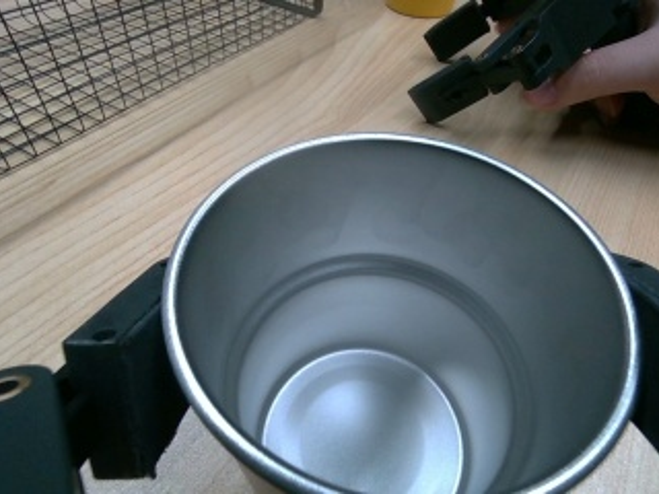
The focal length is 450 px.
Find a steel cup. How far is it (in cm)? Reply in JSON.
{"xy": [398, 318], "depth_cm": 12.9}
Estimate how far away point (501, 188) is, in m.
0.088
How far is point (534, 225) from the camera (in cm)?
8.6
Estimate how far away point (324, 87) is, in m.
0.285
